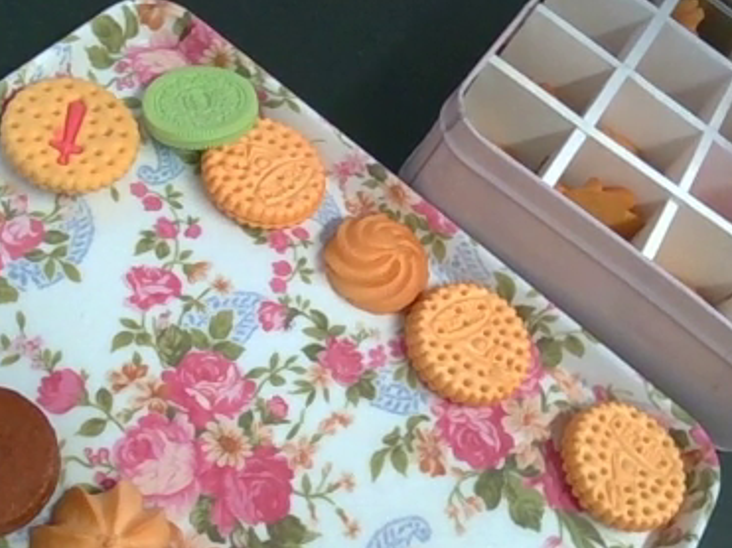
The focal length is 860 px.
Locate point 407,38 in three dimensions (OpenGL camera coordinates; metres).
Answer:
(0.018, 0.108, -0.404)

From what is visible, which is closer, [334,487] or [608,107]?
[334,487]

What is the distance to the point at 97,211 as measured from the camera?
0.302 m

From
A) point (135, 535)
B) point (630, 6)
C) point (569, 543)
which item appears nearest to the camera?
point (135, 535)

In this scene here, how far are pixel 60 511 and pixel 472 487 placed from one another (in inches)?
5.57

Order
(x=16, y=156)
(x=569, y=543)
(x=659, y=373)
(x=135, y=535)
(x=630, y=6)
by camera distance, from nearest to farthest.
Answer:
(x=135, y=535)
(x=16, y=156)
(x=569, y=543)
(x=659, y=373)
(x=630, y=6)

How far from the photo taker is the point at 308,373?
0.991ft

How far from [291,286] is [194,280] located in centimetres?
3.6

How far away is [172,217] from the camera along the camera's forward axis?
31.2 cm

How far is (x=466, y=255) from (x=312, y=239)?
6.1 centimetres

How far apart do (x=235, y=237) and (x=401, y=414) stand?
89 mm

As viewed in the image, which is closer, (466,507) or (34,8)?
(466,507)

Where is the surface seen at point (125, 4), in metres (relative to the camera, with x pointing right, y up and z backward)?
(-0.095, 0.105, -0.332)

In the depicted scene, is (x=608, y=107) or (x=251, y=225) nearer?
(x=251, y=225)

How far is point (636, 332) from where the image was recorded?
13.01 inches

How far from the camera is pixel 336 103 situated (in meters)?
0.370

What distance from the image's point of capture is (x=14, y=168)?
29.8 cm

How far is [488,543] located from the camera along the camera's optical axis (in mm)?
297

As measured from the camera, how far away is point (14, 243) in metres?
0.285

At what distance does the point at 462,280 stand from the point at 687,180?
3.71 inches

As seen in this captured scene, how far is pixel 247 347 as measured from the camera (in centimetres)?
29.8

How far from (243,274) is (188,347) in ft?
0.120

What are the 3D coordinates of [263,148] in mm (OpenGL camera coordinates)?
(-40, 47, -328)
